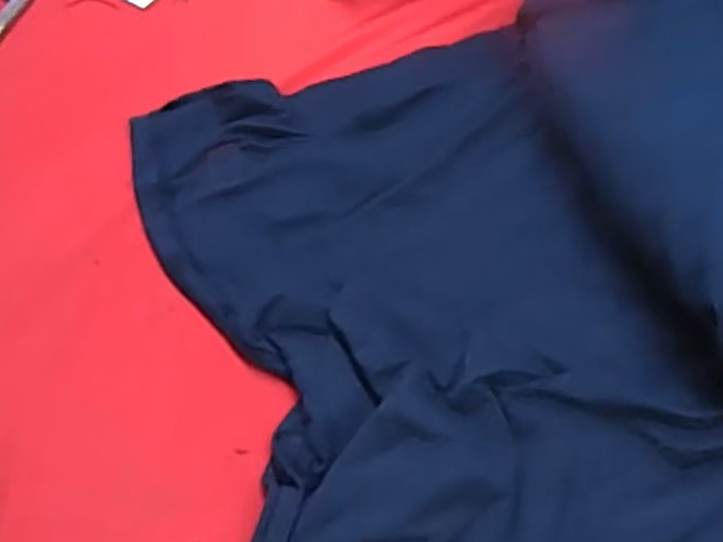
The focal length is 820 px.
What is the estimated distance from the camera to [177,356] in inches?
19.07

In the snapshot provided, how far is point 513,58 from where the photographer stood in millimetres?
550

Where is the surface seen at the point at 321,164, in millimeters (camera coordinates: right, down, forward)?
(-26, -71, 533)

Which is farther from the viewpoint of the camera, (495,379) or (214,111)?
(214,111)

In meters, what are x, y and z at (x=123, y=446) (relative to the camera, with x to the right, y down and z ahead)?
(-0.130, 0.095, 0.463)

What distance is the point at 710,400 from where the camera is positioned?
0.424 m

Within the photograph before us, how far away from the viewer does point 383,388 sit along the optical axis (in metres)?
0.434

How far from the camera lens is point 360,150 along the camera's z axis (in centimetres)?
53.5

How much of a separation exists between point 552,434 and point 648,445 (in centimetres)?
4.9

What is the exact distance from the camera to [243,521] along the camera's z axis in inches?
17.08

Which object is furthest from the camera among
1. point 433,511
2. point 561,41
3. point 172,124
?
point 172,124

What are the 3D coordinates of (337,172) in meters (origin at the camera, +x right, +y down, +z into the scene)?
(-0.015, -0.066, 0.529)

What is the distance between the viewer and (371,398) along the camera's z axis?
43.5 centimetres

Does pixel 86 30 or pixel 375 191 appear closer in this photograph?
pixel 375 191

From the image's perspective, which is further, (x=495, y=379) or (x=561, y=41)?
(x=561, y=41)

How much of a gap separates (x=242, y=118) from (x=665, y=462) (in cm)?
33.2

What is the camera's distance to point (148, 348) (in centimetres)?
48.8

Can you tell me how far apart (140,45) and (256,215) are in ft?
0.619

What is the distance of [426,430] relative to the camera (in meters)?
0.420

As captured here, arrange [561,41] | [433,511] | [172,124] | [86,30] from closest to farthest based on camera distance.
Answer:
[433,511], [561,41], [172,124], [86,30]

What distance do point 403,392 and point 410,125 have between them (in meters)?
0.197

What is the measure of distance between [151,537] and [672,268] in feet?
0.983

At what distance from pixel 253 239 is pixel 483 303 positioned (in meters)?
0.148
